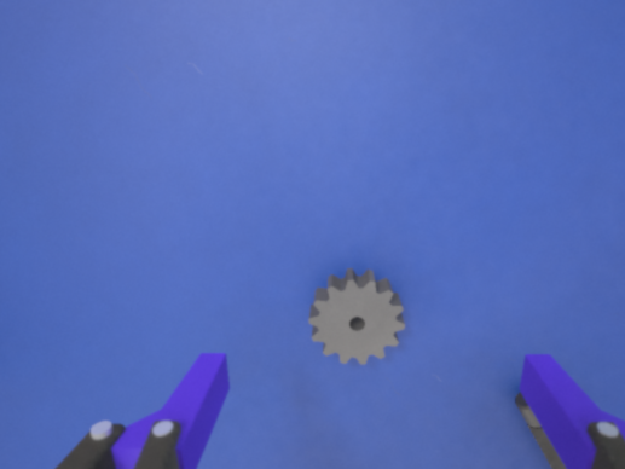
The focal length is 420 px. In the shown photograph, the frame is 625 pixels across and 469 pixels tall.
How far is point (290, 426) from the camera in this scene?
218 mm

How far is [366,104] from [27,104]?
132mm

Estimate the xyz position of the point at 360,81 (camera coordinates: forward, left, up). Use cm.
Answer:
(16.5, -1.9, 6.0)

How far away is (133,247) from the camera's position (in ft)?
0.63

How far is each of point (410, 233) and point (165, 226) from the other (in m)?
0.11

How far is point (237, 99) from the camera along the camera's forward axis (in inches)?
6.70

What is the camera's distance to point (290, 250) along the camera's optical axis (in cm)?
18.8

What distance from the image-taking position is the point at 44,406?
8.69 inches

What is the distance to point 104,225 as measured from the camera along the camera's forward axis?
0.19 metres

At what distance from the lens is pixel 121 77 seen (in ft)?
0.56

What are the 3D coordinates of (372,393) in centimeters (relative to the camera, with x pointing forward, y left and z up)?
(20.9, -3.1, -8.1)

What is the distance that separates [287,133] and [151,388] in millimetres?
143

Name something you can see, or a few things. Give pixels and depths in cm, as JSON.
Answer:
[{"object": "gear", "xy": [351, 305], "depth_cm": 18.0}]

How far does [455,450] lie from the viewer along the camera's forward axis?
0.22 metres

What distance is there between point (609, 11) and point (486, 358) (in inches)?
6.12
